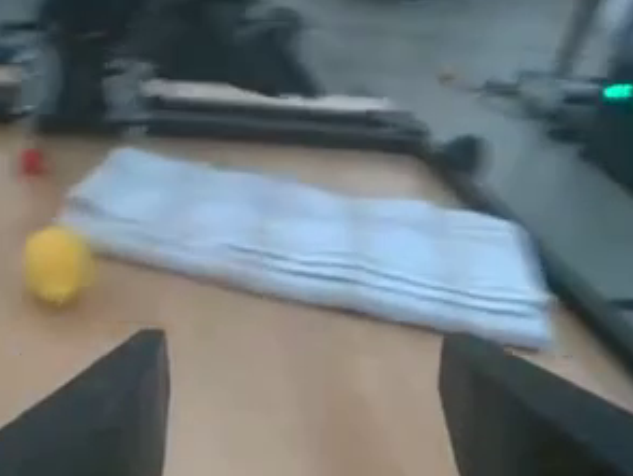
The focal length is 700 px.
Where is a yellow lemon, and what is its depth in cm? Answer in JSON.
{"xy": [59, 263], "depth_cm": 42.6}
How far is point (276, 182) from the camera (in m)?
0.608
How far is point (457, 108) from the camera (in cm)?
380.1
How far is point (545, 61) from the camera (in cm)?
402.3
